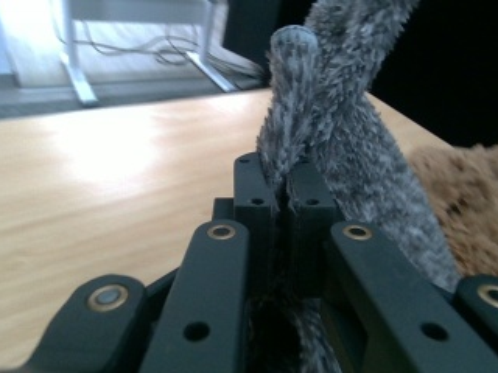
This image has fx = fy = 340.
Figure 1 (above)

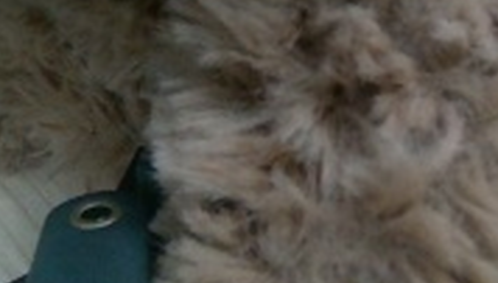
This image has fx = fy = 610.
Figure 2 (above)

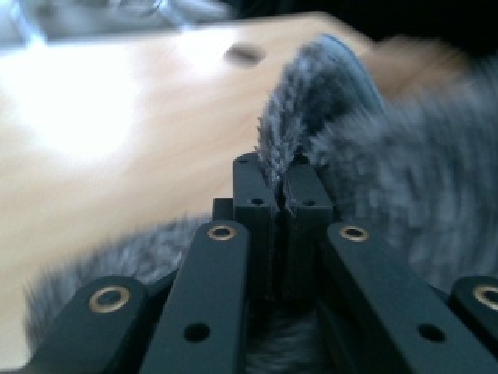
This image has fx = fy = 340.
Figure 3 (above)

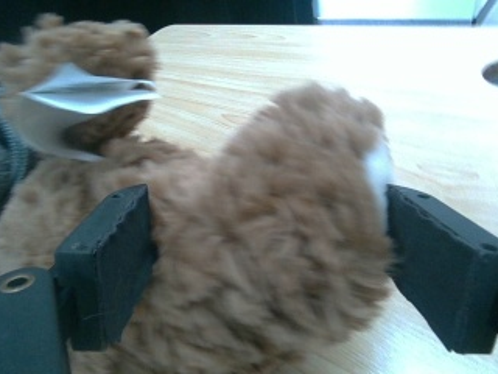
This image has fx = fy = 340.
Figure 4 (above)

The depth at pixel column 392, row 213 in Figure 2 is 6.3 cm.
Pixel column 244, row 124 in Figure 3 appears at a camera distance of 35.0 cm.
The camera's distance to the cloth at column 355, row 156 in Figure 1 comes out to 12.6 cm.
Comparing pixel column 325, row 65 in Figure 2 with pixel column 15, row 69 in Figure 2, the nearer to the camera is pixel column 325, row 65 in Figure 2.
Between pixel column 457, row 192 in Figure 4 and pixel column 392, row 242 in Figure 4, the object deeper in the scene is pixel column 457, row 192 in Figure 4.
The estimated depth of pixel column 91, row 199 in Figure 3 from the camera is 25.0 cm.
